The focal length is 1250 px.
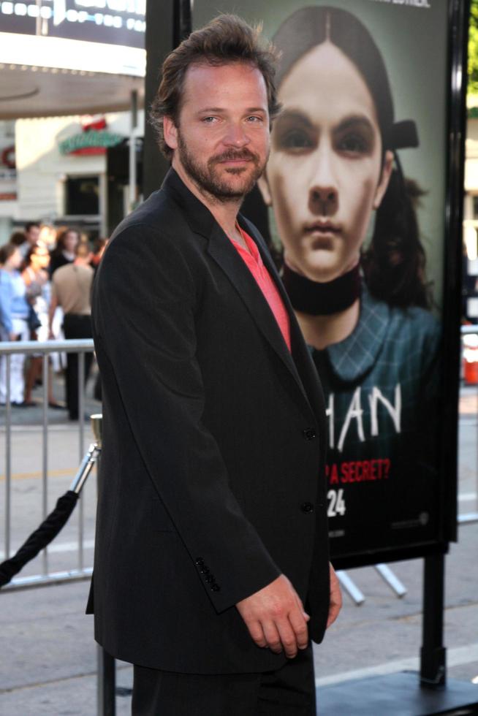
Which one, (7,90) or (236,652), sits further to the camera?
(7,90)

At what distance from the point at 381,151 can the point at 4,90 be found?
20.6 feet

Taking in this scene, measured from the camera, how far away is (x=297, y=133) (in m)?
3.94

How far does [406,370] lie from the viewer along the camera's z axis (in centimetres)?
434

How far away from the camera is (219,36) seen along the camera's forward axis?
8.50 feet

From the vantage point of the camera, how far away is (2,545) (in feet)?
24.0

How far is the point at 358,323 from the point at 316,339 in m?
0.19

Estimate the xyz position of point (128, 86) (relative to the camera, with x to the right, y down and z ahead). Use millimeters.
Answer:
(-1011, -2478, 11422)

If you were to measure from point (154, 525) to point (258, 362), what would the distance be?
0.39 m

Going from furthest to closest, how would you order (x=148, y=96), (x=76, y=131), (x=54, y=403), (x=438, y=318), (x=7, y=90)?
(x=76, y=131) > (x=7, y=90) > (x=54, y=403) > (x=438, y=318) > (x=148, y=96)

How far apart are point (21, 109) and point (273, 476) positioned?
9681 mm

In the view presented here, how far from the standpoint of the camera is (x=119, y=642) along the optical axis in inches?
100

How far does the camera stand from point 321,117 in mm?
3973

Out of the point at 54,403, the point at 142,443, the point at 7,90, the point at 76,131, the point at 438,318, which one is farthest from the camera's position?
the point at 76,131

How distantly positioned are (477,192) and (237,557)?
5.43m

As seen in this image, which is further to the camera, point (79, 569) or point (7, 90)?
point (7, 90)

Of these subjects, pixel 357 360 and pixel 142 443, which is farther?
pixel 357 360

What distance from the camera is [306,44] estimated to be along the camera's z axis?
3924 mm

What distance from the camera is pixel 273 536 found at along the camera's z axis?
2.56 m

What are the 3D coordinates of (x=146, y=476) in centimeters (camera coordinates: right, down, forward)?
(-18, 23, 246)

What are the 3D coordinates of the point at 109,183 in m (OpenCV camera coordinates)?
(-1.84, -2.50, 17.89)

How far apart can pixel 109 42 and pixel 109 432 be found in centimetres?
560

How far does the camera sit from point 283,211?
394cm
